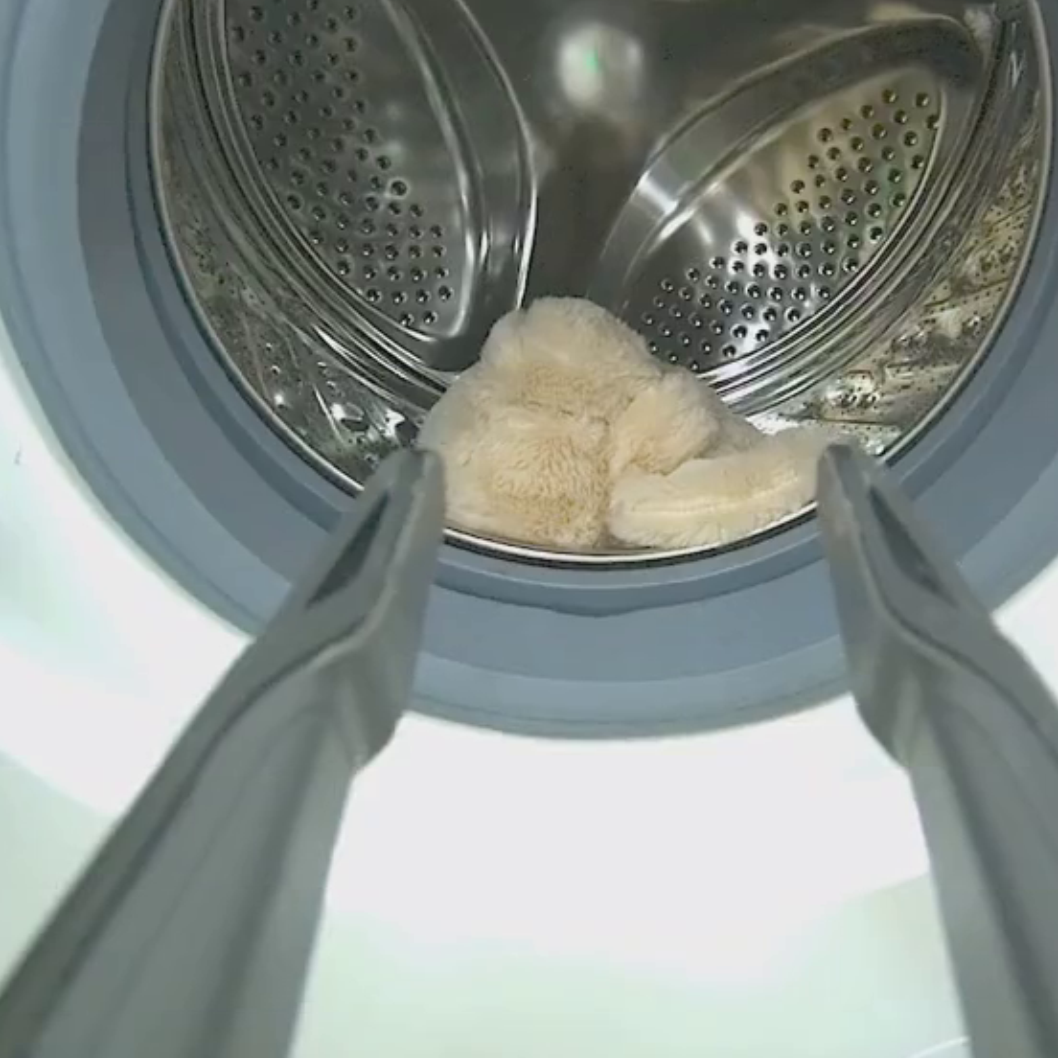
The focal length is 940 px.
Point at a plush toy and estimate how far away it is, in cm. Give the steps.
Position in the image: (600, 457)
Opposite edges: (459, 379), (746, 534)
Span in pixels = √((746 − 459)² + (534 − 379)²) = 326 px
True span ≈ 14.8 cm
Depth = focal length × true span / span in pixels = 940 × 14.8 / 326 = 42.7 cm
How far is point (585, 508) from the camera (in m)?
0.42
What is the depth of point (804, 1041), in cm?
41.5
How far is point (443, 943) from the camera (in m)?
0.36
